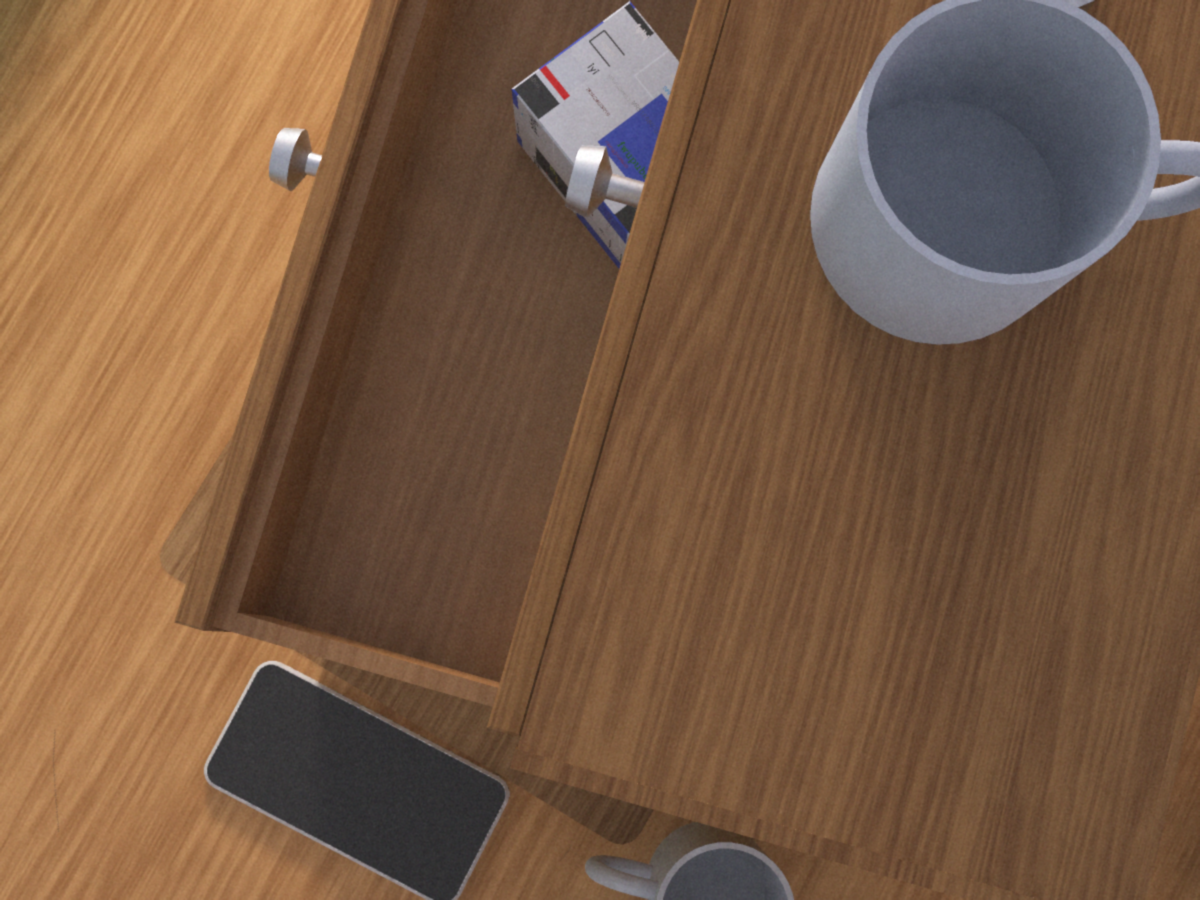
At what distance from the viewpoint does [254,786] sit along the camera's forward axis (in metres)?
0.885

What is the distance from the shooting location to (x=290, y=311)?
2.125ft

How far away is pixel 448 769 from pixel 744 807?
15.28 inches

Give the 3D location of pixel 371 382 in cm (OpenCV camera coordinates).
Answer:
(-10.4, -3.1, 72.6)

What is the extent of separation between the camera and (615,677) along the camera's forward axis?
532 millimetres

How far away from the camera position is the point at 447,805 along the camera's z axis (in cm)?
88.5

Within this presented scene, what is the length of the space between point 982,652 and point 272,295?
1.740 ft

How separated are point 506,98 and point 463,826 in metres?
0.400

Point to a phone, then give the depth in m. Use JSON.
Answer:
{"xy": [357, 782], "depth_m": 0.886}

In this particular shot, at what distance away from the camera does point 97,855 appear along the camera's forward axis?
0.887 m

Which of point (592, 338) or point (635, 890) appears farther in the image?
point (635, 890)

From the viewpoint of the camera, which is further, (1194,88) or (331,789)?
(331,789)

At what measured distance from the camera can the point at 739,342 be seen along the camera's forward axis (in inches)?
21.52

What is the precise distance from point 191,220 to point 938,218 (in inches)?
20.71

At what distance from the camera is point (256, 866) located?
88.7cm

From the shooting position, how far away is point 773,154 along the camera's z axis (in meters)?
0.555

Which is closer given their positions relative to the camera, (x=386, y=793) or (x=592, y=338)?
(x=592, y=338)

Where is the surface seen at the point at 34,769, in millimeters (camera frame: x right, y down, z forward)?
(-317, 179, 892)
